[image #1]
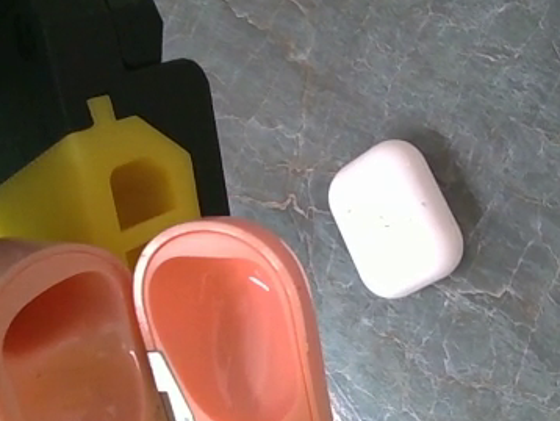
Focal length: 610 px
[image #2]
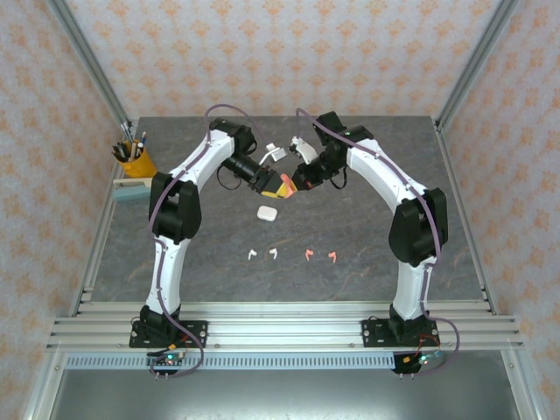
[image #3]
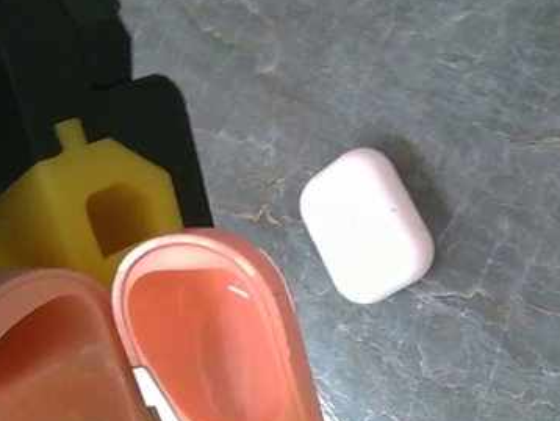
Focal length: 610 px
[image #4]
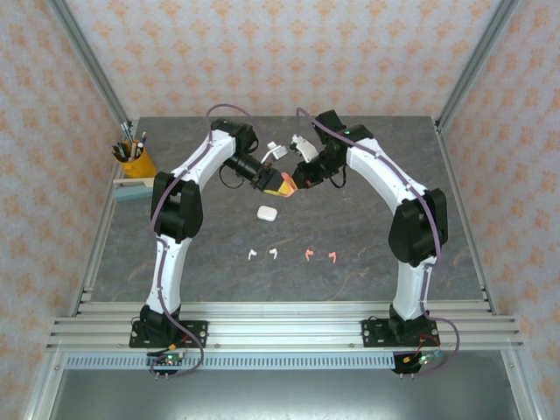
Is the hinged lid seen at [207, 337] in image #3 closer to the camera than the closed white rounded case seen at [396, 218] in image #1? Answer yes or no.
Yes
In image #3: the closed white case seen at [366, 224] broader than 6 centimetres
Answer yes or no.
No
